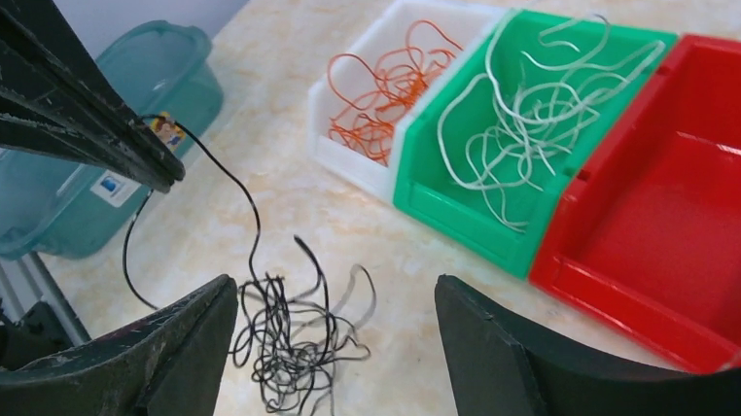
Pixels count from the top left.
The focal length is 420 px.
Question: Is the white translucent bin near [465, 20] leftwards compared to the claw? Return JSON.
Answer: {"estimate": false}

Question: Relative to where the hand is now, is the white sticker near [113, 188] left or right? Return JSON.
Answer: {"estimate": "left"}

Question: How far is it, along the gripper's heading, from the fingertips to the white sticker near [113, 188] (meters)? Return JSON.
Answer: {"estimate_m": 0.272}

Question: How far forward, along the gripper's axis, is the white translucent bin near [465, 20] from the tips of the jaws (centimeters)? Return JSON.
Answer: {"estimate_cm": 29.5}

